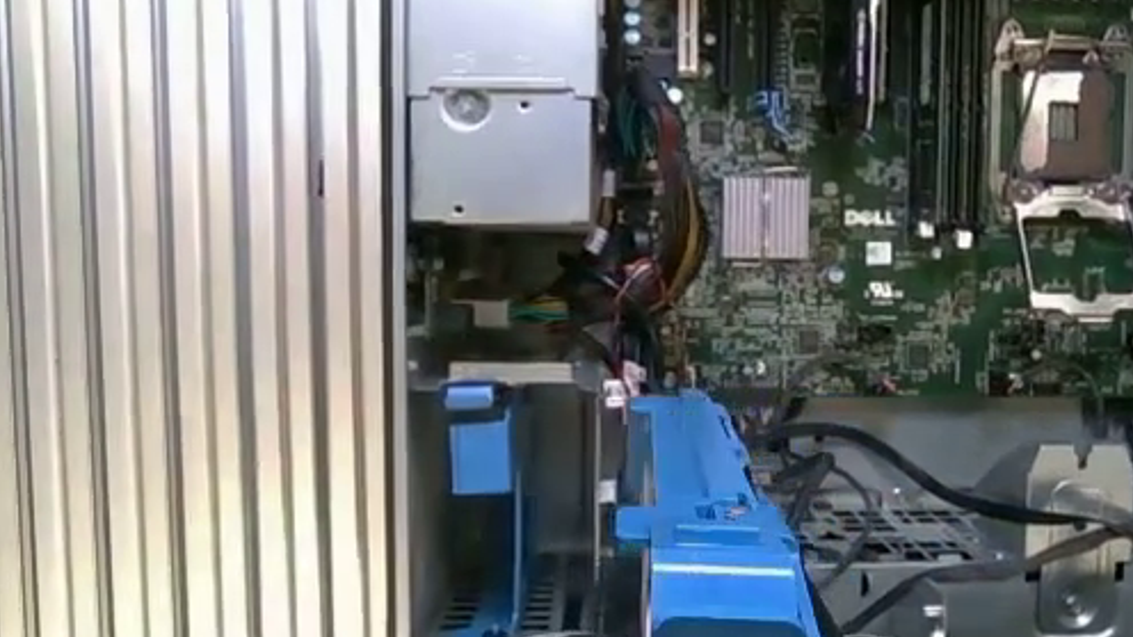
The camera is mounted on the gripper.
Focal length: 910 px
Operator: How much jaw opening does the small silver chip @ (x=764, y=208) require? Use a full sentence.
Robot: The real-world width of the small silver chip @ (x=764, y=208) is close to 45 millimeters.
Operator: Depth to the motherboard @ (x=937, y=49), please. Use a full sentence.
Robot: The estimated depth of the motherboard @ (x=937, y=49) from the camera is 466 millimeters.
